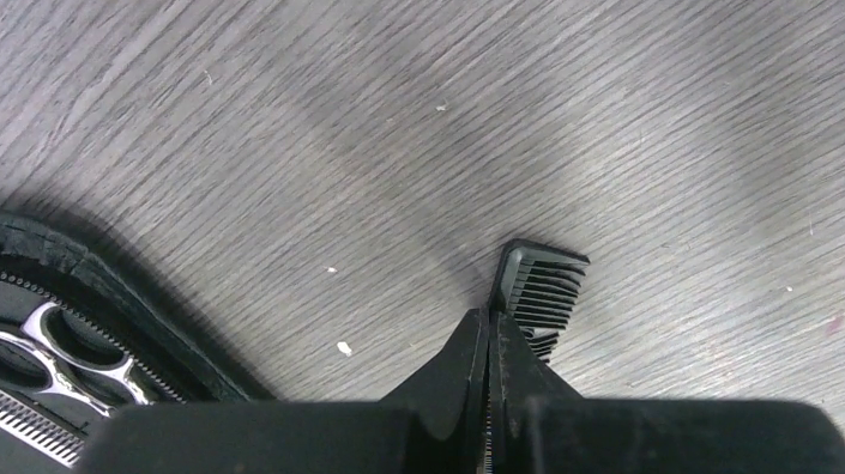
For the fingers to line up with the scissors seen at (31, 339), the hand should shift 127 mm left.
